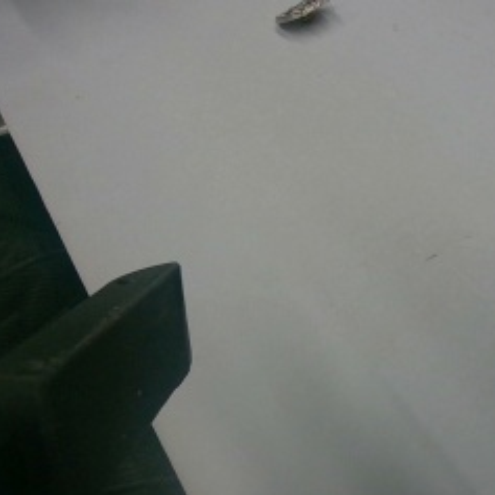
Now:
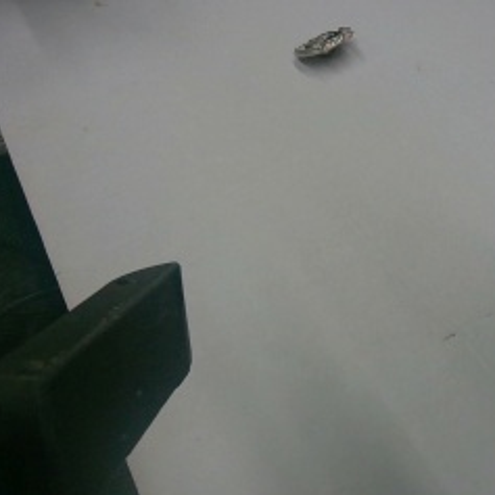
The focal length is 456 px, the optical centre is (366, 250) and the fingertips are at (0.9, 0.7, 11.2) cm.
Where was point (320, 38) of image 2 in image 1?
[300, 5]
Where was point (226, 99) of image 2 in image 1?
[212, 66]
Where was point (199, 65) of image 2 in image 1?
[184, 38]
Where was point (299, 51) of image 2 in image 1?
[280, 17]
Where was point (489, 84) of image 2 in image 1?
[462, 39]
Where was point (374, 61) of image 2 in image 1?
[352, 24]
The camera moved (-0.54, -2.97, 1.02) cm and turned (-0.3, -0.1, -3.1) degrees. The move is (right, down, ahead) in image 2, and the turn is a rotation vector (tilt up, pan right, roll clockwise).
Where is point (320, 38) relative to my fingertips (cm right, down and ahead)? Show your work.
Match in image 1: (300, 5)
Lens distortion: small
Corrected for the turn = (300, 5) rotated by (0.3, 0.1, 3.1) degrees = (314, -1)
Shift in y = -1 - 38 = -39 px
Pixels from centre = -1 - 250 = -251 px
Depth = (focal length * move down - pixels from centre * move ahead) / shift = (456 * (-2.97) - (-251) * 1.02) / (-39) = (-1354.32 - (-256.02)) / (-39) = -1098.3 / (-39) = 28.2 cm
Right of the camera = (x - centre x) * depth / focal length = (320 - 366) * 28.2 / 456 = -2.8 cm
Down from the camera = (y - centre y) * depth / focal length = (38 - 250) * 28.2 / 456 = -13.1 cm
From the fingertips = (right, down, depth) - fingertips = (-2.8, -13.1, 28.2) - (0.9, 0.7, 11.2) = (-3.7, -13.8, 17.0) cm
Between the fingers? no
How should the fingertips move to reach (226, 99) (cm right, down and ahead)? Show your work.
Match in image 1: (212, 66)
Lens distortion: small
Corrected for the turn = (212, 66) rotated by (0.3, 0.1, 3.1) degrees = (223, 55)
Shift in y = 55 - 99 = -44 px
Pixels from centre = 55 - 250 = -195 px
Depth = (focal length * move down - pixels from centre * move ahead) / shift = (456 * (-2.97) - (-195) * 1.02) / (-44) = (-1354.32 - (-198.9)) / (-44) = -1155.42 / (-44) = 26.3 cm
Right of the camera = (x - centre x) * depth / focal length = (226 - 366) * 26.3 / 456 = -8.1 cm
Down from the camera = (y - centre y) * depth / focal length = (99 - 250) * 26.3 / 456 = -8.7 cm
From the fingertips = (right, down, depth) - fingertips = (-8.1, -8.7, 26.3) - (0.9, 0.7, 11.2) = (-9.0, -9.4, 15.1) cm
Between the fingers? no
